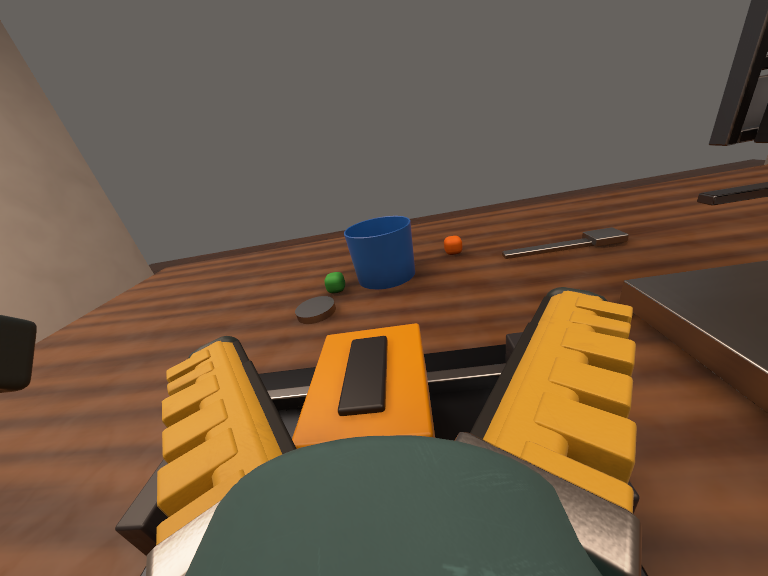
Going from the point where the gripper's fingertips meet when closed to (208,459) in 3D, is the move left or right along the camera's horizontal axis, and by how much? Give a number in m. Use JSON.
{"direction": "left", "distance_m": 0.041}

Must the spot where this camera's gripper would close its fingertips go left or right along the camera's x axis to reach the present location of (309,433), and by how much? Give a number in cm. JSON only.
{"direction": "left", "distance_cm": 4.0}

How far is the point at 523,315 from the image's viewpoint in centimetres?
32.8

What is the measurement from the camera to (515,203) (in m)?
3.65

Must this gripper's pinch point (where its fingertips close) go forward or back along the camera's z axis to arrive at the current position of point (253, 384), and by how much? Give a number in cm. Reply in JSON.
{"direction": "back", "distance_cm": 2.8}

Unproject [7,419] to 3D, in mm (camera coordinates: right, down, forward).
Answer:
(-431, 150, 333)

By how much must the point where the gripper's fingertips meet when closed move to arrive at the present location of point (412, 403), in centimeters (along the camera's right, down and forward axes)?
(1.2, 3.7, 3.3)

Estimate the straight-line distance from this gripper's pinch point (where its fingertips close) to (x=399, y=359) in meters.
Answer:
0.07

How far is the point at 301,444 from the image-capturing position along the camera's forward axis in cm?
14.1

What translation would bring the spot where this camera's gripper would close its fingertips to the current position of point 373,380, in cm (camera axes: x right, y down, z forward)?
(-0.8, 2.9, 4.7)

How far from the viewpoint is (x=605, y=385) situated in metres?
0.06

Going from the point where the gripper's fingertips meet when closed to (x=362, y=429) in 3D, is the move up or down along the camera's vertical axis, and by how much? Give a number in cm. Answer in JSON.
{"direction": "down", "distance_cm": 4.6}

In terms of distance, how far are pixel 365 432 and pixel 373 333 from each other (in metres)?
0.08

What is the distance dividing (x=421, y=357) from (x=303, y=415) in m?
0.07

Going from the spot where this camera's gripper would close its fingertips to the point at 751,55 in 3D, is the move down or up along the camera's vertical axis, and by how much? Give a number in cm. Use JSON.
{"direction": "up", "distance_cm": 21.0}

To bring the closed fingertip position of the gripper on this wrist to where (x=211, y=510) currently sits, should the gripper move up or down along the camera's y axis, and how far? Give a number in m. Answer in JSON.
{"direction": "down", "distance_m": 0.018}

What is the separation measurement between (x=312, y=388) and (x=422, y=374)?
0.214 ft

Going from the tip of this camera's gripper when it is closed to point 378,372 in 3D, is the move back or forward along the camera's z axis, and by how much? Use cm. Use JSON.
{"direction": "forward", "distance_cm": 5.2}

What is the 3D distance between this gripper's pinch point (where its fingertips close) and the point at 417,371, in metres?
0.06

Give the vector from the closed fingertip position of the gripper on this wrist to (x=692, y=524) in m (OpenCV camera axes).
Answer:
(0.157, 0.100, 0.035)
